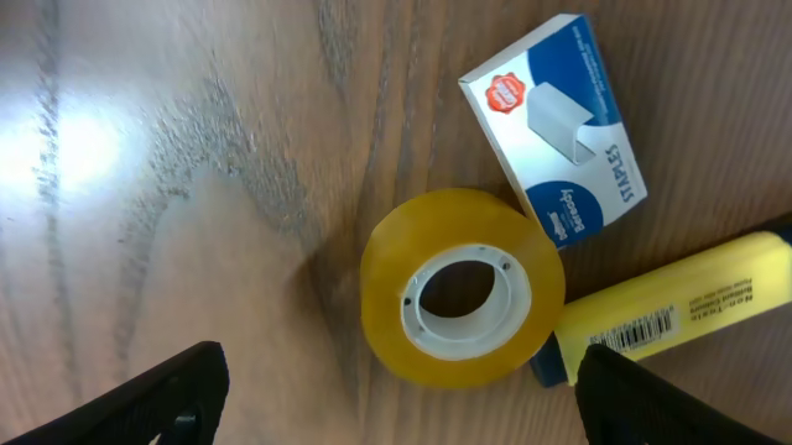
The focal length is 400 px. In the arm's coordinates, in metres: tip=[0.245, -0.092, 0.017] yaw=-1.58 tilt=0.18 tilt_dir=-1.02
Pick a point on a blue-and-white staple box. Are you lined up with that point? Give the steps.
Blue-and-white staple box: pixel (557, 125)
Spot straight below the gripper: (388, 336)
Gap right in the picture ≈ 0.042 m
Gap up in the picture ≈ 0.054 m
Picture right, in the arm's axes = (cos(yaw), sin(yaw)) = (cos(-1.58), sin(-1.58)) = (-0.009, -1.000)
Picture up, in the arm's axes = (-sin(yaw), cos(yaw)) = (1.000, -0.009)
Move = gap right × picture right + gap up × picture up = 0.042 × (-0.009, -1.000) + 0.054 × (1.000, -0.009) = (0.054, -0.042) m
Target = tip + move = (0.245, -0.092) + (0.054, -0.042) = (0.299, -0.134) m
Length of the move = √(0.054² + (-0.042)²) = 0.068 m
Lined up (within 0.02 m)? 0.068 ≥ 0.02, so no
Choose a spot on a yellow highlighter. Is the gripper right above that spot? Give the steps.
Yellow highlighter: pixel (678, 307)
Spot straight below the gripper: (388, 336)
Gap right in the picture ≈ 0.088 m
Gap up in the picture ≈ 0.001 m
Picture right, in the arm's axes = (cos(yaw), sin(yaw)) = (cos(-1.58), sin(-1.58)) = (-0.009, -1.000)
Picture up, in the arm's axes = (-sin(yaw), cos(yaw)) = (1.000, -0.009)
Move = gap right × picture right + gap up × picture up = 0.088 × (-0.009, -1.000) + 0.001 × (1.000, -0.009) = (0.000, -0.088) m
Target = tip + move = (0.245, -0.092) + (0.000, -0.088) = (0.245, -0.180) m
Length of the move = √(0.000² + (-0.088)²) = 0.088 m
Lined up (within 0.02 m)? 0.088 ≥ 0.02, so no
